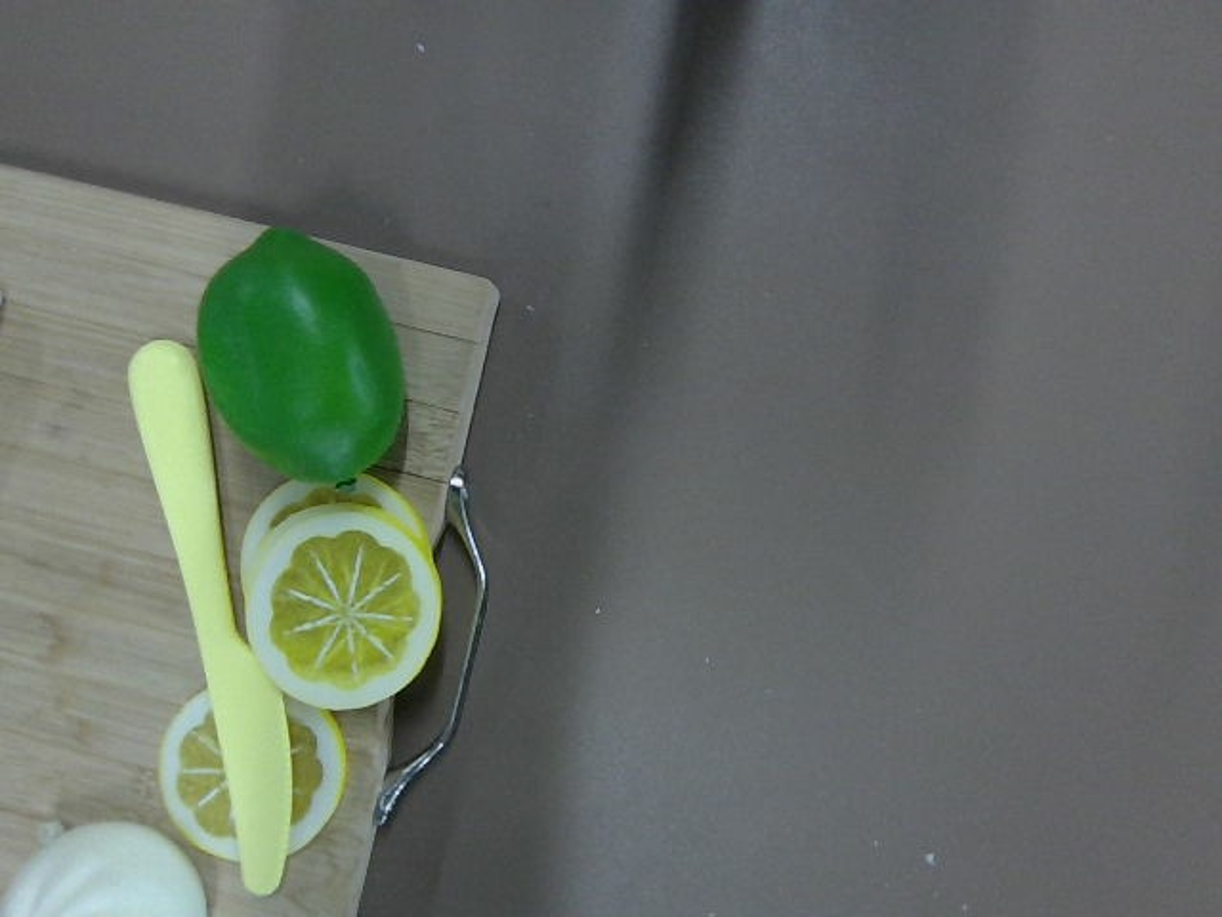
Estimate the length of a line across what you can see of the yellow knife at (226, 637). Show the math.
Real size ≈ 17.1 cm
Endpoints: (158, 340), (282, 874)
Apparent size = √((282 - 158)² + (874 - 340)²) = 548 px
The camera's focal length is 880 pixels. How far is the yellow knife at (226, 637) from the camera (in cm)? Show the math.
Distance = focal length · real size / apparent size = 880 · 17.1 / 548 = 27.5 cm
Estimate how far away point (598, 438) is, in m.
0.29
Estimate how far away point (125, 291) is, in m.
0.28
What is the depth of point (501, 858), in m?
0.29
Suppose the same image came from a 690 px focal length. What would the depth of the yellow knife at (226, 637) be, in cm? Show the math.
Distance = focal length · real size / apparent size = 690 · 17.1 / 548 = 21.5 cm
